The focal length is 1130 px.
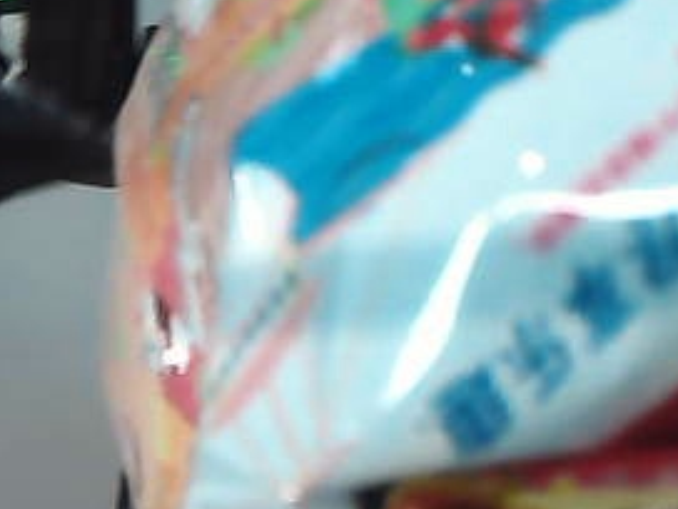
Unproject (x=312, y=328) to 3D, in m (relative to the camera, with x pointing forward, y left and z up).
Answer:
(0.069, 0.002, -0.004)

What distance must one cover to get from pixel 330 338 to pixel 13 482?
4.873ft

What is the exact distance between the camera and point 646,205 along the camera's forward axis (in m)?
0.063

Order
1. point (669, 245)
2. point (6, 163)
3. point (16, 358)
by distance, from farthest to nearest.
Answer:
point (16, 358), point (6, 163), point (669, 245)

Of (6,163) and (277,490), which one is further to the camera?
(6,163)

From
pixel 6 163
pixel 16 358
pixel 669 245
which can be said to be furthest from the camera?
pixel 16 358

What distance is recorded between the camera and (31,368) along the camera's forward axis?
1423mm

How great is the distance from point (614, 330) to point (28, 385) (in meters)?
1.426

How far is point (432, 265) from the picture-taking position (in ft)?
0.218

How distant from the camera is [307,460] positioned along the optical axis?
0.069 meters

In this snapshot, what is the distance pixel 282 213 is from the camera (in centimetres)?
7.0

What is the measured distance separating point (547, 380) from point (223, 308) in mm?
21

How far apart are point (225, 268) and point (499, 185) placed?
0.060 feet

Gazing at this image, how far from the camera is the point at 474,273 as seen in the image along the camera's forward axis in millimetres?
66

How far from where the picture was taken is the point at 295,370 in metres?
0.069

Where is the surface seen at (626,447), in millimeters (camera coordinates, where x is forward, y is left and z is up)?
(67, -17, -12)

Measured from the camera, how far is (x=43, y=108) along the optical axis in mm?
183

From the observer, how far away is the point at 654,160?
63 mm

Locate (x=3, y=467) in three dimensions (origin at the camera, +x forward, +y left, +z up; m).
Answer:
(1.466, 0.399, -0.254)

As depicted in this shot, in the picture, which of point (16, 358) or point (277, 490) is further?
point (16, 358)

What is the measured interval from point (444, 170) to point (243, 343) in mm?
16
